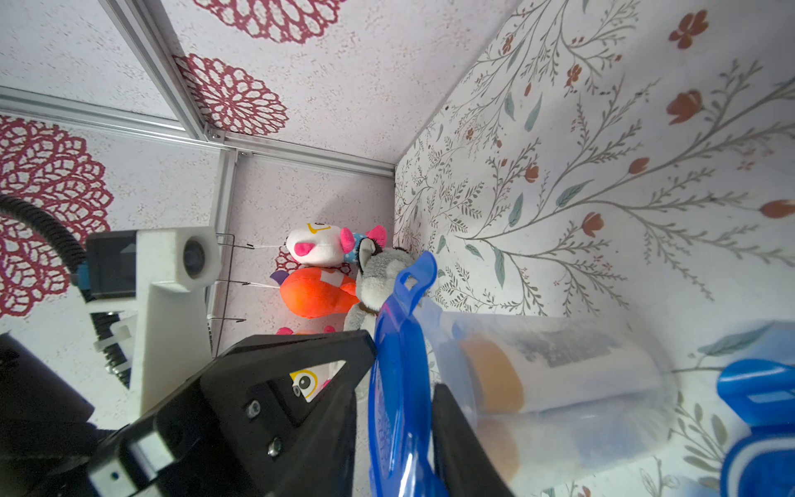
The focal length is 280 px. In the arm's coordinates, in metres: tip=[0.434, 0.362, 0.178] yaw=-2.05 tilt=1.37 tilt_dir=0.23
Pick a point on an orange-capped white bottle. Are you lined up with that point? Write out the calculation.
Orange-capped white bottle: pixel (555, 369)
Going straight down, the gripper lands at: (517, 397)
Error right in the image ≈ -0.005 m, ignoring height (the point only appears right of the landing spot because of the viewpoint)
Error up in the image ≈ 0.008 m
Image right, in the arm's axes = (cos(yaw), sin(yaw)) = (cos(-2.05), sin(-2.05)) = (-0.461, -0.887)
Image up, in the arm's axes = (-sin(yaw), cos(yaw)) = (0.887, -0.461)
Move = error right × image right + error up × image up = -0.005 × (-0.461, -0.887) + 0.008 × (0.887, -0.461) = (0.009, 0.001) m
Goal = tip + move = (0.434, 0.362) + (0.009, 0.001) = (0.443, 0.363) m
Distance to move = √(0.009² + 0.001²) = 0.009 m
Lined up (within 0.02 m)? 0.009 < 0.02, so yes
